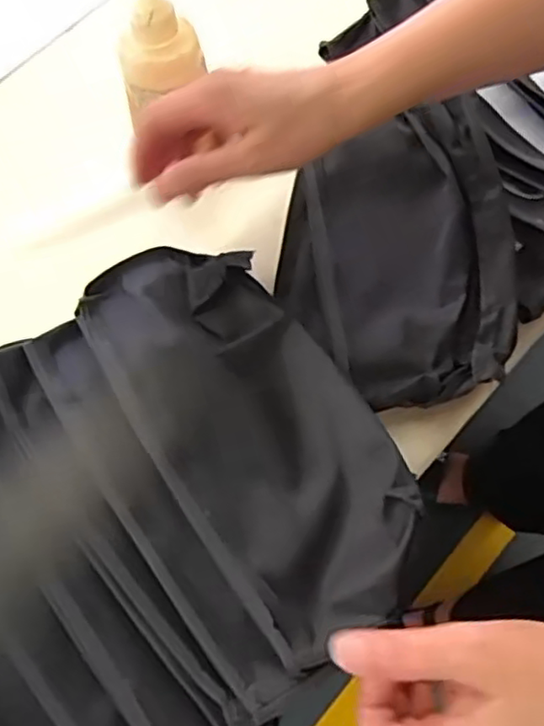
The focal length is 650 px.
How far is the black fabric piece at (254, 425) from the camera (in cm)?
36.7
